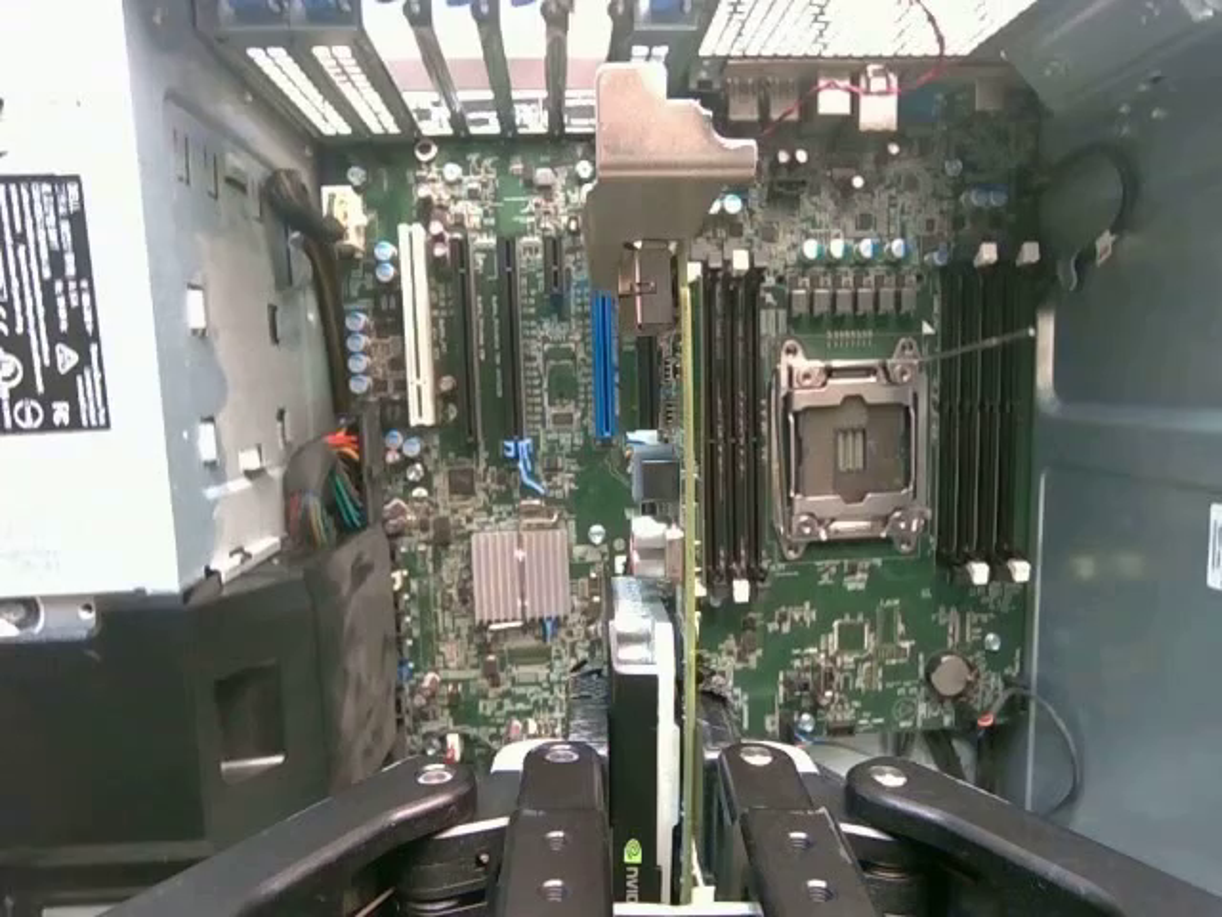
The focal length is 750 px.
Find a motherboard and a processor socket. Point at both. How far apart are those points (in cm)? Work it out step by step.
Motherboard: pixel (860, 281), depth ≈ 34.6 cm
Processor socket: pixel (850, 419), depth ≈ 35.2 cm
Gap in the image plane ≈ 6.3 cm
Depth gap = 35.2 - 34.6 = 0.6 cm
Straight-line distance = sqrt(gap in the image plane^2 + depth gap^2) = sqrt(6.3^2 + 0.6^2) = 6.3 cm
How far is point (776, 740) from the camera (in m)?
0.369
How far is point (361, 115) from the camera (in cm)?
29.4
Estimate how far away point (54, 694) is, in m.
0.198
